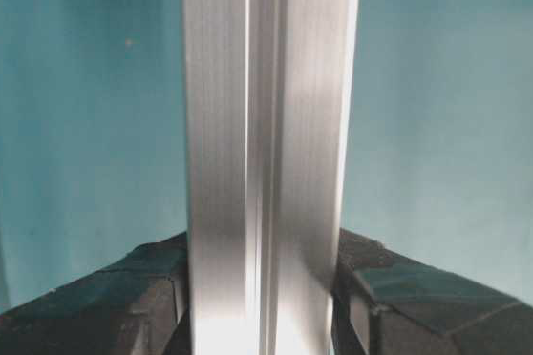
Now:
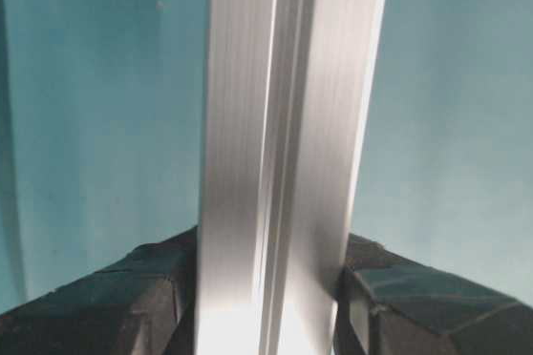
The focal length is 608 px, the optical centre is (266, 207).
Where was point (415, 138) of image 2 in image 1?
[387, 148]
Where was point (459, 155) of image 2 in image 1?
[433, 162]
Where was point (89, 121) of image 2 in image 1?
[72, 149]
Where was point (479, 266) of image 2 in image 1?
[462, 271]
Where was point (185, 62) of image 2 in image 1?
[161, 87]
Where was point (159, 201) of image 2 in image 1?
[143, 223]
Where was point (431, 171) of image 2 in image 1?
[406, 179]
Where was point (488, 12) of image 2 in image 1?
[449, 23]
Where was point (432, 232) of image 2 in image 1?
[412, 239]
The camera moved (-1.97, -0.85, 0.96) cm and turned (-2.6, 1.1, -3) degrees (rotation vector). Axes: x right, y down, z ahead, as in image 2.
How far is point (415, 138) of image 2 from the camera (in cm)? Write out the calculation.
Same point in image 1: (387, 148)
Lens distortion: small
Without the rotation = (387, 148) rotated by (2.6, -1.1, 3) degrees = (379, 126)
Shift in x = 379 - 415 = -36 px
Pixels from centre = 379 - 266 = 113 px
Depth = (focal length × move right - pixels from centre × move ahead) / shift = (608 × (-1.97) - 113 × 0.96) / (-36) = (-1197.76 - 108.48) / (-36) = -1306.24 / (-36) = 36.3 cm
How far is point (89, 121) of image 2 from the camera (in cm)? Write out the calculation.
Same point in image 1: (72, 149)
Lens distortion: small
Without the rotation = (72, 149) rotated by (2.6, -1.1, 3) degrees = (62, 110)
Shift in x = 62 - 89 = -27 px
Pixels from centre = 62 - 266 = -204 px
Depth = (focal length × move right - pixels from centre × move ahead) / shift = (608 × (-1.97) - (-204) × 0.96) / (-27) = (-1197.76 - (-195.84)) / (-27) = -1001.92 / (-27) = 37.1 cm
